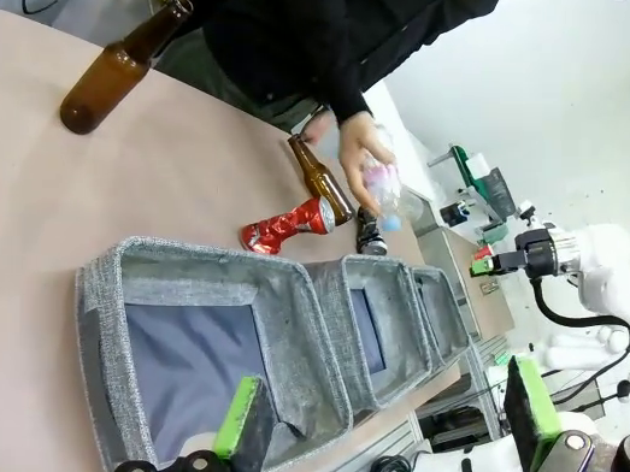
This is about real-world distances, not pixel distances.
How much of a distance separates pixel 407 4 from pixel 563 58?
247.1 centimetres

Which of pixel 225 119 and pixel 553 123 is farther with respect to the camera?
pixel 553 123

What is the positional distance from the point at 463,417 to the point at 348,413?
2.121m

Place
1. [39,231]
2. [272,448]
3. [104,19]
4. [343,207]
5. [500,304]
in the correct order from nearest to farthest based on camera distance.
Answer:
[39,231], [272,448], [343,207], [104,19], [500,304]

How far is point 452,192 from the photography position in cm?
241.8

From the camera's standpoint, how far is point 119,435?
11.92 inches

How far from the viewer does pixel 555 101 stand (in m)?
2.892

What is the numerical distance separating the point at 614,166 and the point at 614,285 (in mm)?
2831

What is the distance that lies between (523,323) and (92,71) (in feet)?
10.588

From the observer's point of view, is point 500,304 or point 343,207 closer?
point 343,207

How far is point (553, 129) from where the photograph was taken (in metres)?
3.132

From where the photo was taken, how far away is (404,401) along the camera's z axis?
2.620ft

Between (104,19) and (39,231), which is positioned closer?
(39,231)

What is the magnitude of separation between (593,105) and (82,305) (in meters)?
3.777

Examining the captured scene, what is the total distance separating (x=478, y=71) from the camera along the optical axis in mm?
2496

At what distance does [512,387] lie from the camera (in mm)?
127

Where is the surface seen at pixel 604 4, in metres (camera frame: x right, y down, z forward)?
(1.781, -1.466, 2.009)

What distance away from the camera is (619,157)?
278.2 cm

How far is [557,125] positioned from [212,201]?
3.410 meters

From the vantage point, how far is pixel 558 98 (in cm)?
285.1

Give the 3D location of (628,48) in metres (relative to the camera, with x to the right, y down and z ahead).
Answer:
(2.265, -1.399, 2.384)

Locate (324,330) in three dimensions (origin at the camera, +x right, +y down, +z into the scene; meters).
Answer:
(0.012, 0.115, 0.526)

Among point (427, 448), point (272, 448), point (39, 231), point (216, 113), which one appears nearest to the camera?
point (39, 231)
